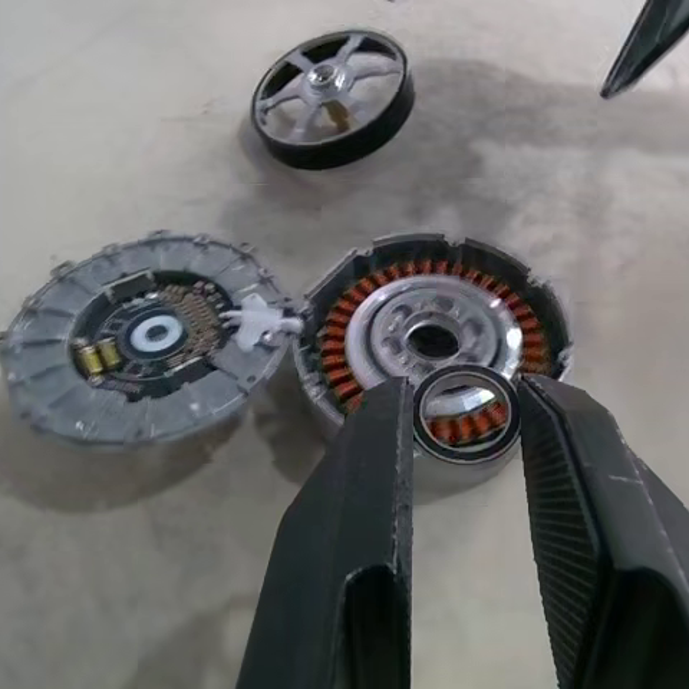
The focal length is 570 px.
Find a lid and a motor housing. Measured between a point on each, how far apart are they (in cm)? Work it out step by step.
Lid: pixel (139, 338), depth ~ 19.1 cm
Motor housing: pixel (432, 338), depth ~ 19.9 cm
Gap in the image plane ~ 10.0 cm
Depth gap = 19.9 - 19.1 = 0.8 cm
Total distance = sqrt(gap in the image plane**2 + depth gap**2) = sqrt(10.0**2 + 0.8**2) = 10.0 cm
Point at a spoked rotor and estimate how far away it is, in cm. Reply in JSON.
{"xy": [332, 98], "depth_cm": 27.7}
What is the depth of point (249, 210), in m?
0.272
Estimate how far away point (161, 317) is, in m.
0.195
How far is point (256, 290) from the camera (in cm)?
20.0
